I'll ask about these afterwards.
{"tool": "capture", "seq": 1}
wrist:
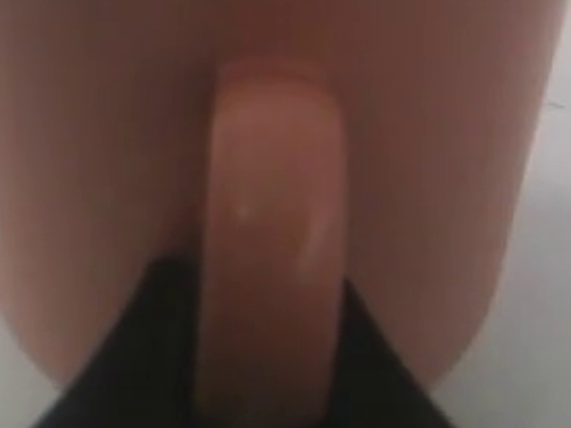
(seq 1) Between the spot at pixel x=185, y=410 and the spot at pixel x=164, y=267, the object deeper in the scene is the spot at pixel x=164, y=267.
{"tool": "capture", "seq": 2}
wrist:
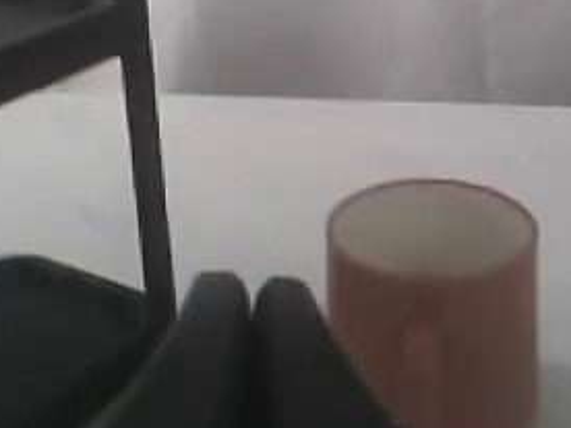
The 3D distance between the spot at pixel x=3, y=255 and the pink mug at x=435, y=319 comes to 0.31 m.
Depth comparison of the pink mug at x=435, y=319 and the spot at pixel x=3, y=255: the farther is the spot at pixel x=3, y=255.
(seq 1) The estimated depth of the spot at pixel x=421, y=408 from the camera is 0.09 m.
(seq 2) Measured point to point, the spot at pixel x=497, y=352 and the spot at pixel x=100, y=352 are 0.18 m apart.
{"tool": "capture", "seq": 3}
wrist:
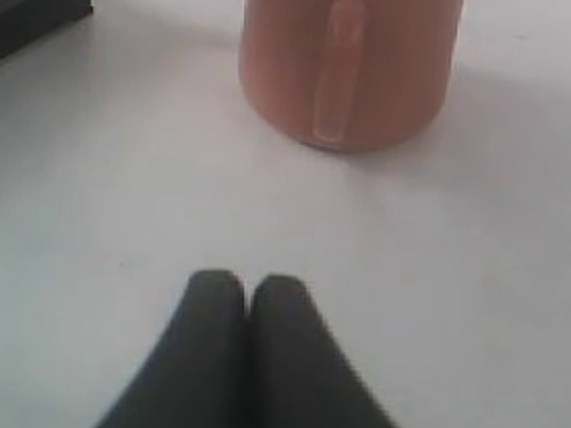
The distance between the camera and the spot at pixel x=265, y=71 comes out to 0.39 m.
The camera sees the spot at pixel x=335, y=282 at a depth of 0.35 m.
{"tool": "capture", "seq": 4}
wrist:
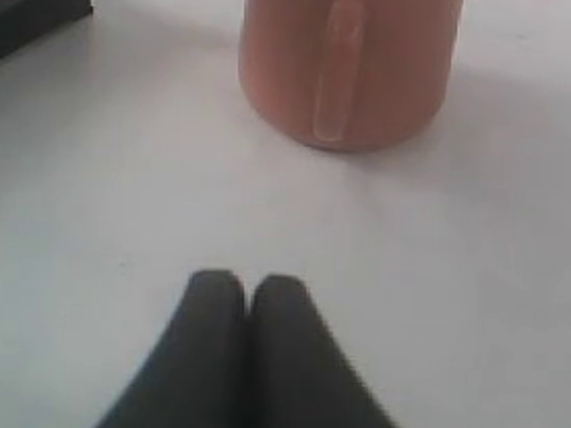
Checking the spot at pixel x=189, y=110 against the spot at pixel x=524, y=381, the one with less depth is the spot at pixel x=524, y=381.
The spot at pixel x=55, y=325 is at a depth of 0.32 m.
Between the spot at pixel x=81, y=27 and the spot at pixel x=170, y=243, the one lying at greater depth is the spot at pixel x=81, y=27.
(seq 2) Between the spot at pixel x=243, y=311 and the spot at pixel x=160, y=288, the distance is 0.36 m.
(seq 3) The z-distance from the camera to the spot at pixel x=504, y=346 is 0.34 m.
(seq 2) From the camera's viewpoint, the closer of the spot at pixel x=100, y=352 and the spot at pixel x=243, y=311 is the spot at pixel x=243, y=311.
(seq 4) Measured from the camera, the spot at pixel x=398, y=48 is 0.36 m away.
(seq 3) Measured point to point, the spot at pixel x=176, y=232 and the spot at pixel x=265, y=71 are 0.08 m apart.
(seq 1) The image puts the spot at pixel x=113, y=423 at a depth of 0.09 m.
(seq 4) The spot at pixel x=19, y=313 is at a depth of 0.33 m.
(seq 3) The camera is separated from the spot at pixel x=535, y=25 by 0.49 m.
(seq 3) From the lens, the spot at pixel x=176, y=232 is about 0.36 m away.
